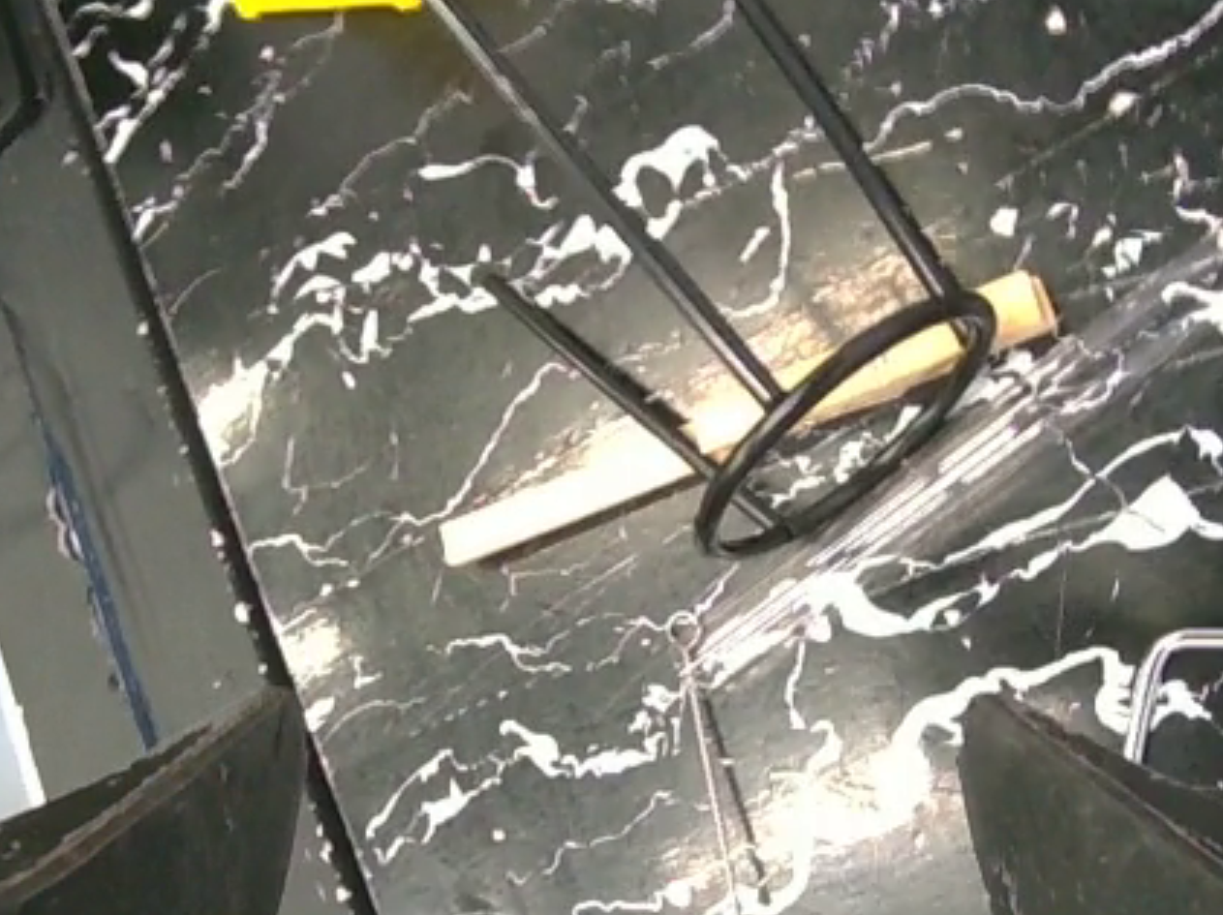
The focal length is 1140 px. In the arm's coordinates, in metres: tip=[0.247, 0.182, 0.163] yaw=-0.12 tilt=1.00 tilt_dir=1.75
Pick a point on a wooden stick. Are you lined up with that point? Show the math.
Wooden stick: pixel (620, 472)
Spot straight below the gripper: (889, 682)
Gap right in the image ≈ -0.070 m
Gap up in the image ≈ 0.058 m
Image right, in the arm's axes = (cos(yaw), sin(yaw)) = (cos(-0.12), sin(-0.12)) = (0.993, -0.120)
Image up, in the arm's axes = (-sin(yaw), cos(yaw)) = (0.120, 0.993)
Move = gap right · image right + gap up · image up = -0.070 · (0.993, -0.120) + 0.058 · (0.120, 0.993) = (-0.063, 0.066) m
Target = tip + move = (0.247, 0.182) + (-0.063, 0.066) = (0.184, 0.248) m
Length of the move = √((-0.063)² + 0.066²) = 0.091 m
Lined up (within 0.02 m)? 0.091 ≥ 0.02, so no
